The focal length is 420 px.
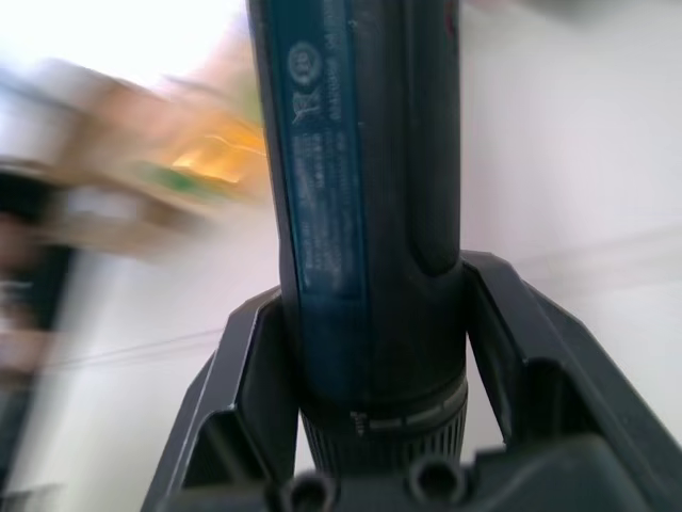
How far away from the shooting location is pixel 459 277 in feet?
0.243

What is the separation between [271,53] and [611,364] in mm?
68

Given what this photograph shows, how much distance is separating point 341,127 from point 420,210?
0.017 metres

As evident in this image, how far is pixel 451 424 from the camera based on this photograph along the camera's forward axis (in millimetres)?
79

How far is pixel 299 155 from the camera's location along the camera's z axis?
0.209 ft

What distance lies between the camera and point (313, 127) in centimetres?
6.2

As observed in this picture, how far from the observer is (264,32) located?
0.203ft

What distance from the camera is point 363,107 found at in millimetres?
60

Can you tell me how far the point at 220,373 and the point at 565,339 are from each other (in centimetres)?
5.3

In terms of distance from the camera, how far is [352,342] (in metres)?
0.070

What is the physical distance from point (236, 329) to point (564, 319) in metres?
0.055

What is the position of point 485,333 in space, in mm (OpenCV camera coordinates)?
(24, 13, 71)

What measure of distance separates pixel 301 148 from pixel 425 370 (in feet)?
0.141

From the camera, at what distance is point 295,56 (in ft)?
0.198

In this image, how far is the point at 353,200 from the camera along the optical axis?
0.063 metres

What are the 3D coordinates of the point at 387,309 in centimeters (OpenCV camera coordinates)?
(0.7, 0.9, 6.8)

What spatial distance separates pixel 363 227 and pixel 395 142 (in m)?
0.013

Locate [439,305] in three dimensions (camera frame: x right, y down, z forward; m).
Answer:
(0.016, 0.009, 0.071)
